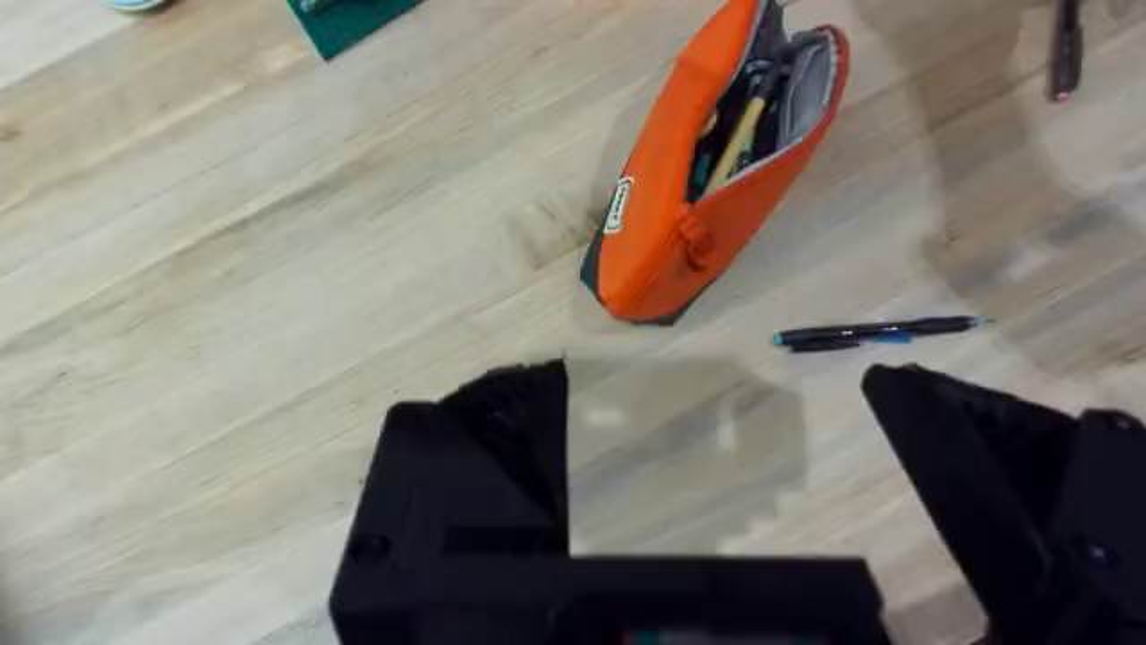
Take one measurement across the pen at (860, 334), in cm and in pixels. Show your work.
True size ≈ 14.5 cm
Edges: (774, 342), (981, 325)
Size in pixels = √((981 − 774)² + (342 − 325)²) = 208 px
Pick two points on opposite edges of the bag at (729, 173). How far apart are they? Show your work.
True size ≈ 10.0 cm
Edges: (641, 129), (780, 199)
Size in pixels = √((780 − 641)² + (199 − 129)²) = 156 px
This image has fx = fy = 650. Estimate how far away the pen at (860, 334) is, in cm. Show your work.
Distance from the camera = focal length × true size / size in pixels = 650 × 14.5 / 208 = 45.3 cm
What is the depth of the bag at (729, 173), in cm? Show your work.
Distance from the camera = focal length × true size / size in pixels = 650 × 10.0 / 156 = 41.7 cm
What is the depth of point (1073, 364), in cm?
44.8
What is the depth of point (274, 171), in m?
0.486
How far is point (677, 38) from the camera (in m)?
0.484
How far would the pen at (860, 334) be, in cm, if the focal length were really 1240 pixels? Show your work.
Distance from the camera = focal length × true size / size in pixels = 1240 × 14.5 / 208 = 86.4 cm
